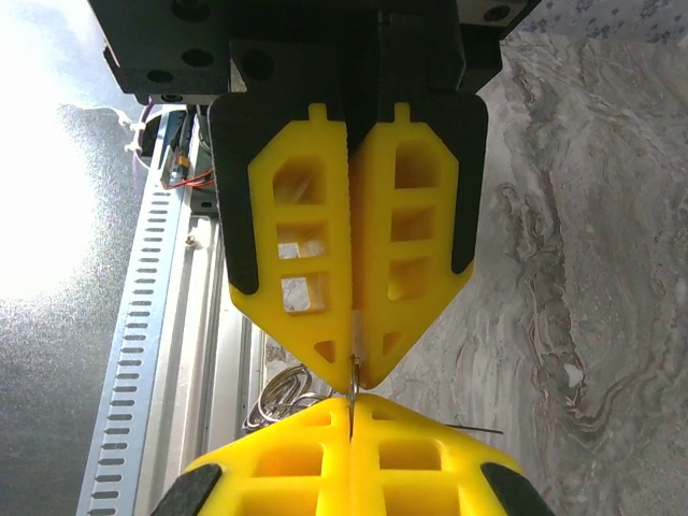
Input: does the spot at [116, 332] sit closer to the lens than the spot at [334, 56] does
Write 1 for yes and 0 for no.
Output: 0
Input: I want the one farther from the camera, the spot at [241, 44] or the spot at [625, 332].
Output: spot at [625, 332]
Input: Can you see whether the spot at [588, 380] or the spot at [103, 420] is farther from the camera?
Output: spot at [588, 380]
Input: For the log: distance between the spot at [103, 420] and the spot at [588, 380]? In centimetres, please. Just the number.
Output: 43.0
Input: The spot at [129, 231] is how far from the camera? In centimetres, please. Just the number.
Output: 41.2
